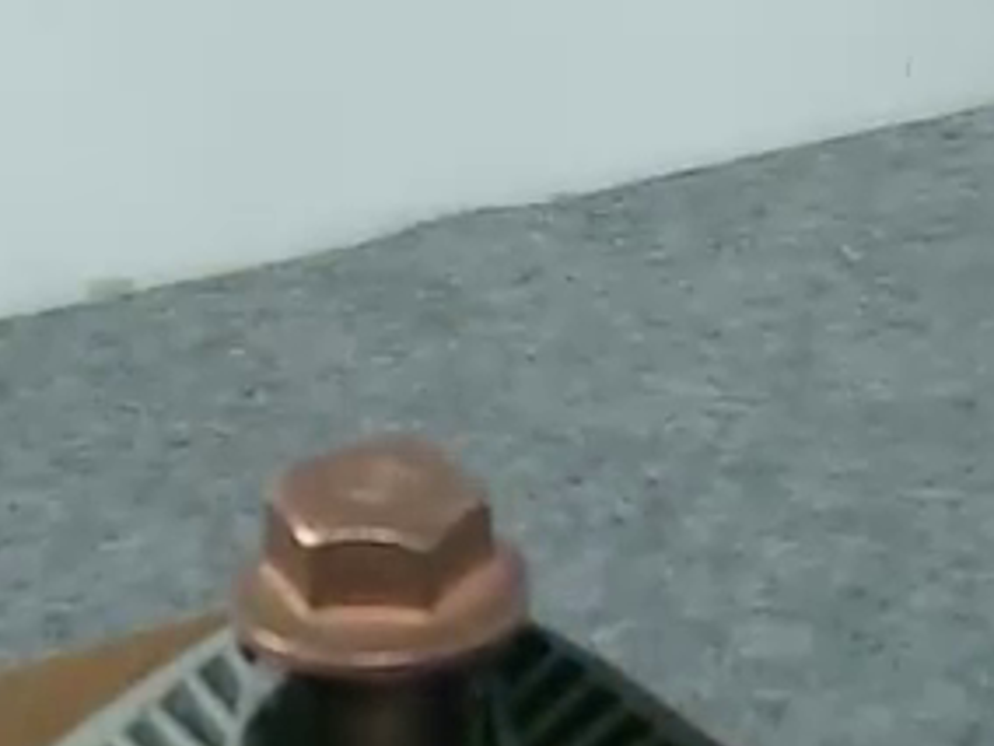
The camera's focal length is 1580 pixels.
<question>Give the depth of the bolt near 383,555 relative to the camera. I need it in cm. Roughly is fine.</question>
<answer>Maybe 10 centimetres.</answer>
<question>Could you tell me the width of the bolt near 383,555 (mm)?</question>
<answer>Somewhere near 18 millimetres.</answer>
